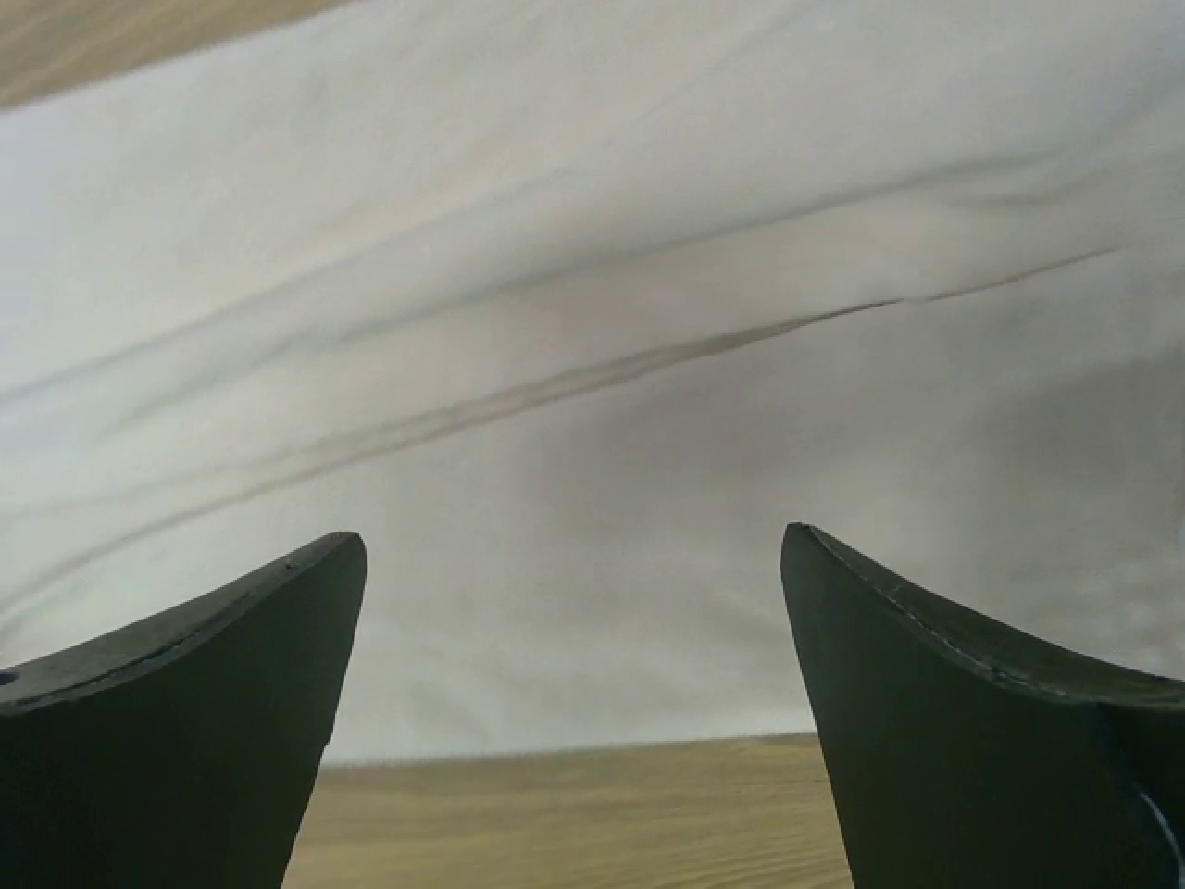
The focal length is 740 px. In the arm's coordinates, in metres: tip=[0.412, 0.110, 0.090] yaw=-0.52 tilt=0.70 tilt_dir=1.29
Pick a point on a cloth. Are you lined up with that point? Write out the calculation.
Cloth: pixel (561, 297)
Spot straight below the gripper: (620, 477)
Gap right in the picture ≈ -0.014 m
Gap up in the picture ≈ 0.049 m
Picture right, in the arm's axes = (cos(yaw), sin(yaw)) = (cos(-0.52), sin(-0.52)) = (0.868, -0.497)
Picture up, in the arm's axes = (-sin(yaw), cos(yaw)) = (0.497, 0.868)
Move = gap right × picture right + gap up × picture up = -0.014 × (0.868, -0.497) + 0.049 × (0.497, 0.868) = (0.012, 0.049) m
New position = tip + move = (0.412, 0.110) + (0.012, 0.049) = (0.424, 0.159) m
Length of the move = √(0.012² + 0.049²) = 0.050 m
Lined up (within 0.02 m)? 0.050 ≥ 0.02, so no
